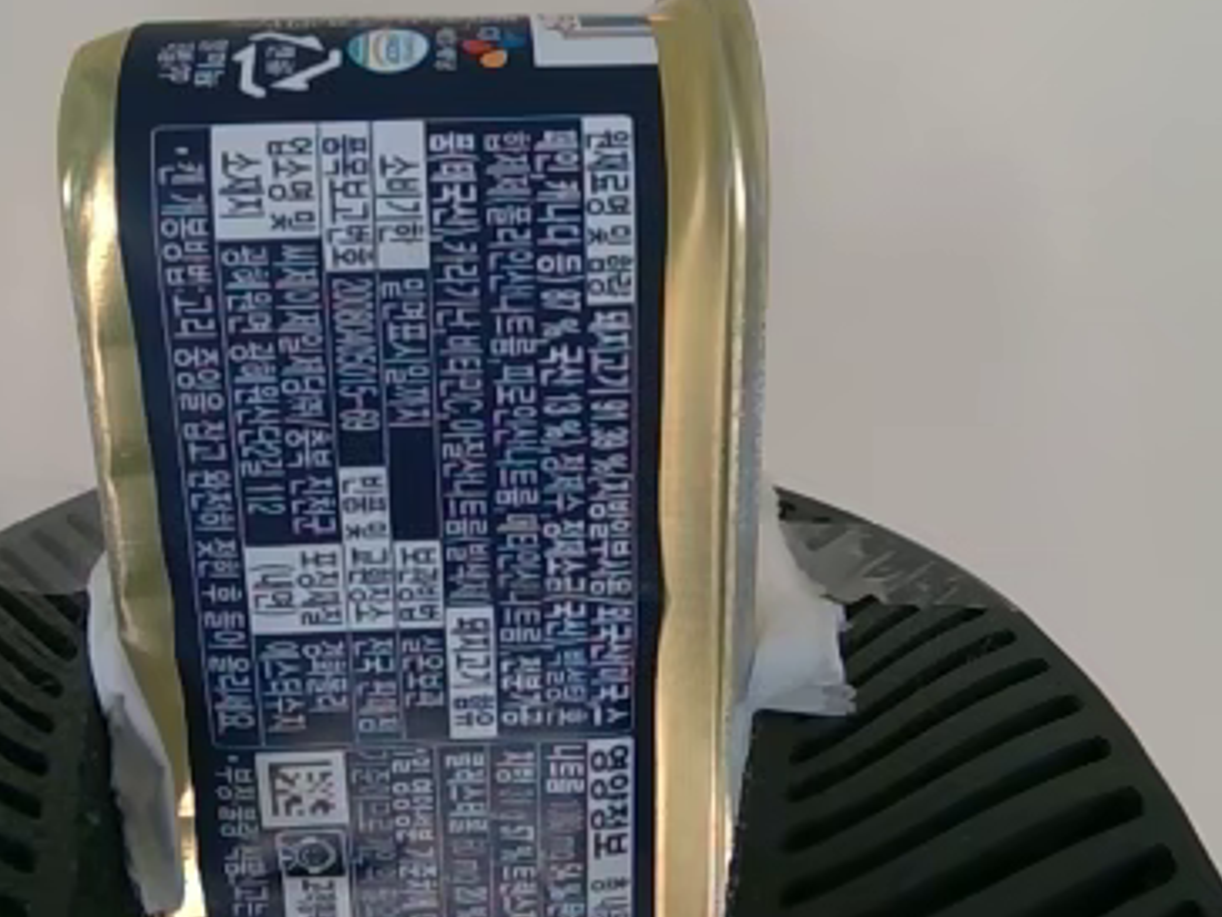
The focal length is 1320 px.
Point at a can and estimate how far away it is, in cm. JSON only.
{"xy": [421, 280], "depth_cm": 8.7}
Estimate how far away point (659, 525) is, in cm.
9.2
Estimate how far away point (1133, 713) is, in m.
0.281
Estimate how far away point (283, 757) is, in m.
0.095
